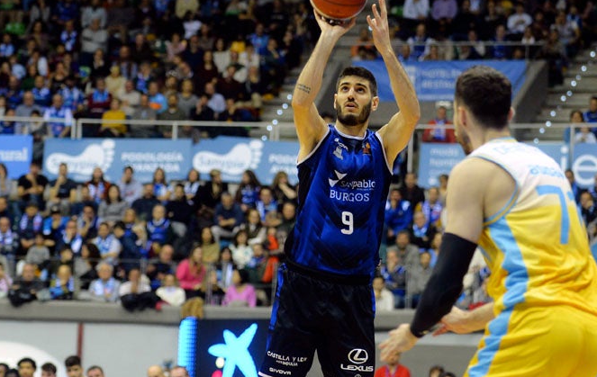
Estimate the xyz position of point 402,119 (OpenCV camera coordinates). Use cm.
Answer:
(57, -38, 752)

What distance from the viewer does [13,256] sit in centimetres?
2299

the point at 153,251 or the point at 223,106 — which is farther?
the point at 223,106

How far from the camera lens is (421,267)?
19939mm

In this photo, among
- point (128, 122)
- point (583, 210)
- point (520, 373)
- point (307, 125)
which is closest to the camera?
point (520, 373)

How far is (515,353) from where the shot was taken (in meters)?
5.14

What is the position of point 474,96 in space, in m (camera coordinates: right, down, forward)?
(0.71, -0.37, 5.45)

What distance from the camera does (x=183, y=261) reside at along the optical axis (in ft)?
70.7

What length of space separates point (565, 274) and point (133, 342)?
17.1m

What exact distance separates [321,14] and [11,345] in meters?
16.3

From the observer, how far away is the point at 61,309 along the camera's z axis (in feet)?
72.4

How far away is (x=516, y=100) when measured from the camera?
2510 centimetres

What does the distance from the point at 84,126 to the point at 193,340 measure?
11.0m

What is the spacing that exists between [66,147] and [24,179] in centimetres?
108

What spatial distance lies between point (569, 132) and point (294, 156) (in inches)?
191

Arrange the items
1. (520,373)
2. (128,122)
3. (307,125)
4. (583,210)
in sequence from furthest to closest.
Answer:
(128,122)
(583,210)
(307,125)
(520,373)

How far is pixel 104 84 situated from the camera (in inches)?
1080

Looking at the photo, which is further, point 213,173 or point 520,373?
point 213,173

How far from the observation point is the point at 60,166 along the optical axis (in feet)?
79.9

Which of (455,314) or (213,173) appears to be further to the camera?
(213,173)

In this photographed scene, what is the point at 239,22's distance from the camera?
29128 millimetres

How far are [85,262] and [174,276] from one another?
1.86 m

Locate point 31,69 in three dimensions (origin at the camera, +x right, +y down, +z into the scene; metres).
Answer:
(-5.55, -2.47, 28.45)
